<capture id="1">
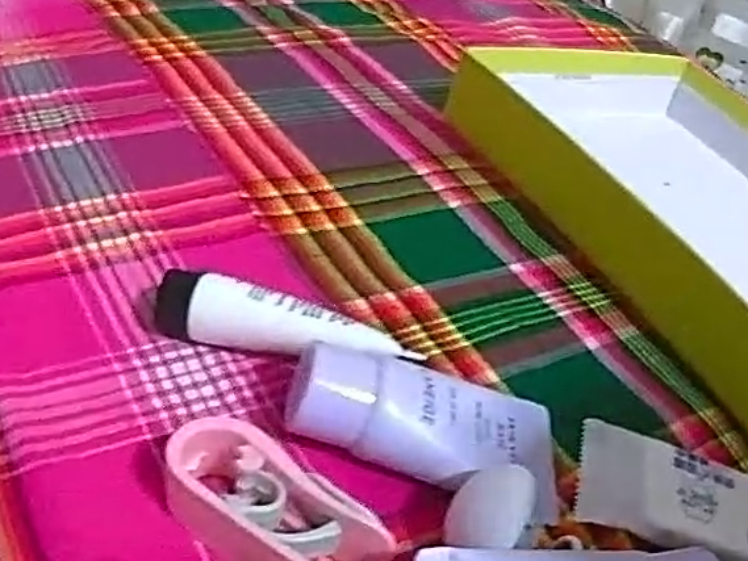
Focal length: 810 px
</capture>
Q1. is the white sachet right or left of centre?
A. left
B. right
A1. B.

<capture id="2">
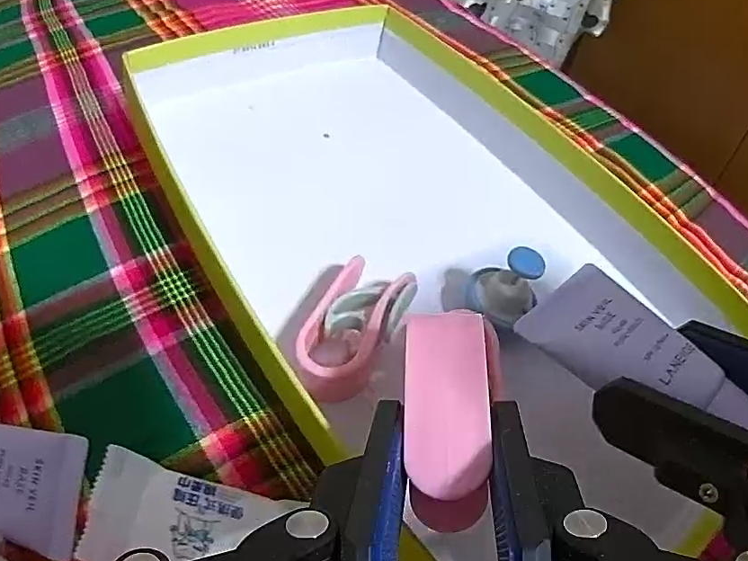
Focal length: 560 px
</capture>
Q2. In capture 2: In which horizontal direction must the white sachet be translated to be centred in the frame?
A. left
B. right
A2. B.

